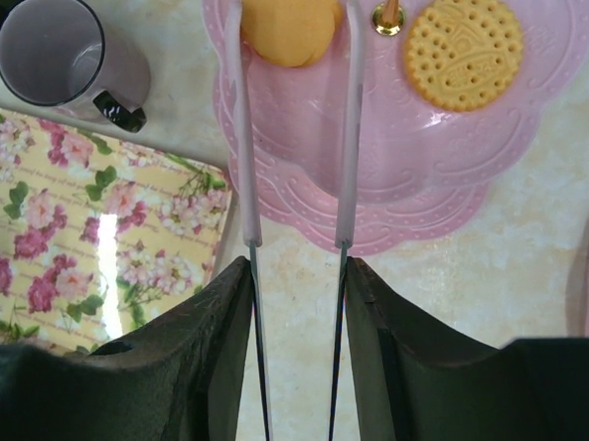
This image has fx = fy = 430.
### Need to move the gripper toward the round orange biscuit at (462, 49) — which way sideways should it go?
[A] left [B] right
[B] right

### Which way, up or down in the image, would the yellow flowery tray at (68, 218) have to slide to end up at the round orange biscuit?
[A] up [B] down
[A] up

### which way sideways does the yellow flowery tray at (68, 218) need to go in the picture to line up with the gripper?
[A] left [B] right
[B] right

